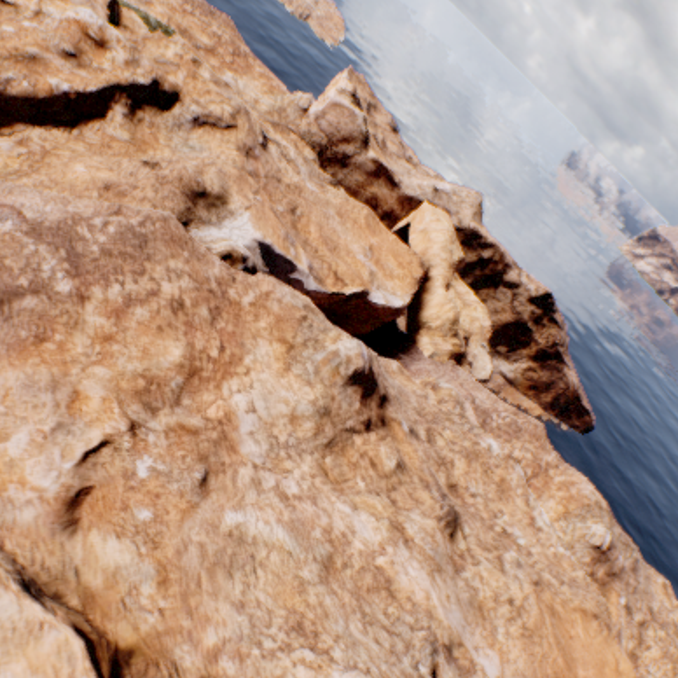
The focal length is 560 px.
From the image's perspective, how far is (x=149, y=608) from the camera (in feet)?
49.0

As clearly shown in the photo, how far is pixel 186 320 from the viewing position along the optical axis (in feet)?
76.8

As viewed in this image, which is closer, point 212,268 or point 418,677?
point 418,677

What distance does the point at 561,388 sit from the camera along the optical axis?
239ft

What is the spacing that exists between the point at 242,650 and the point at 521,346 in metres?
61.2

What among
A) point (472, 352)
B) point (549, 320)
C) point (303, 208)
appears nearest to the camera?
point (303, 208)

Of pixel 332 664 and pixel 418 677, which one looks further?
pixel 418 677

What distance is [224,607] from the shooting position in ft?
53.9

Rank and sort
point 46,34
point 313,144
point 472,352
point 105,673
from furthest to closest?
point 313,144, point 472,352, point 46,34, point 105,673

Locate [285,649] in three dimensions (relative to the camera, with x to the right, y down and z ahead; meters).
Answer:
(-1.61, 9.31, 15.75)

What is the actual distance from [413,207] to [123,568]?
5380 centimetres

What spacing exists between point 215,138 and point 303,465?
80.3ft

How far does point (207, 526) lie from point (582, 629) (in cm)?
1921

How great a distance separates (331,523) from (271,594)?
4.89m

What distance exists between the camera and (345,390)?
27.1 meters

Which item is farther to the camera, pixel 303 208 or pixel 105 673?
pixel 303 208

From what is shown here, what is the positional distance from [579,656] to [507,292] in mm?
48397

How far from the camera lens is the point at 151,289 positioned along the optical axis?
896 inches

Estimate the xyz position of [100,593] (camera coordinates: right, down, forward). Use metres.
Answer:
(-6.70, 7.13, 14.36)

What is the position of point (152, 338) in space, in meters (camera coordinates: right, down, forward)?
(-7.43, 0.00, 21.58)

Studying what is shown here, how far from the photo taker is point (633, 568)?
44262 millimetres

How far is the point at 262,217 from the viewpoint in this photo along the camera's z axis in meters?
32.6

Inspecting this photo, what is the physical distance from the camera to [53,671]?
1147 centimetres
